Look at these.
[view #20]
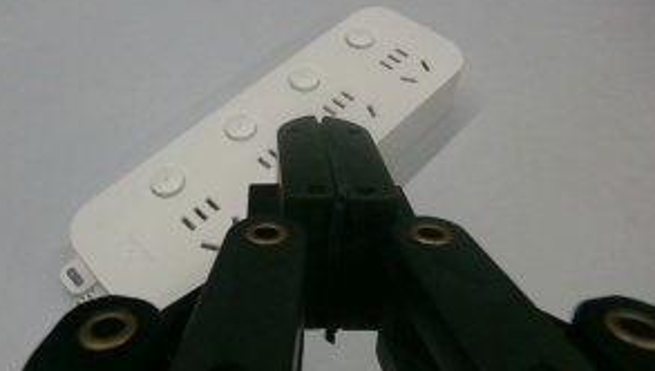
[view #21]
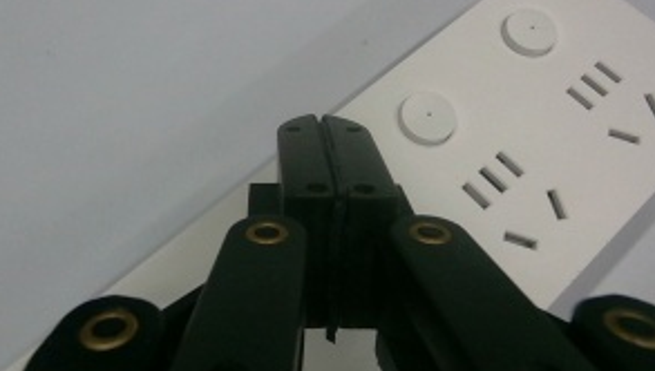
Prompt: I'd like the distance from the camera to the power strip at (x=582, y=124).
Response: Approximately 13.3 centimeters.

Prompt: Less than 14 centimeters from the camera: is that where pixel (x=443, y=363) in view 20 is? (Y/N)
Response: Y.

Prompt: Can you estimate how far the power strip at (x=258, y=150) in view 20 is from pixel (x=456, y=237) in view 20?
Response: Roughly 14.8 centimeters in a straight line.

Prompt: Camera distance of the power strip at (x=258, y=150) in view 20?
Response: About 21.5 centimeters.

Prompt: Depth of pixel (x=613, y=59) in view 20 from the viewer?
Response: Around 30.0 centimeters.

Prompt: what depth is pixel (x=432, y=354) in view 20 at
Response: 6.5 centimeters from the camera.

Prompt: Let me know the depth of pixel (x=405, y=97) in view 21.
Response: 13.1 centimeters, roughly.

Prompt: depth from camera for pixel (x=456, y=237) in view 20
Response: Estimated at 7.9 centimeters.

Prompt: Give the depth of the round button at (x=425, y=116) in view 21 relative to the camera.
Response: The round button at (x=425, y=116) in view 21 sits about 12.7 centimeters away.

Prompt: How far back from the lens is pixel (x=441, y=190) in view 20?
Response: The depth is 24.4 centimeters.

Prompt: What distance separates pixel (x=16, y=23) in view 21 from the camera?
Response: Pixel (x=16, y=23) in view 21 sits about 16.4 centimeters away.

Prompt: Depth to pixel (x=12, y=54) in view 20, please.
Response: Approximately 29.0 centimeters.

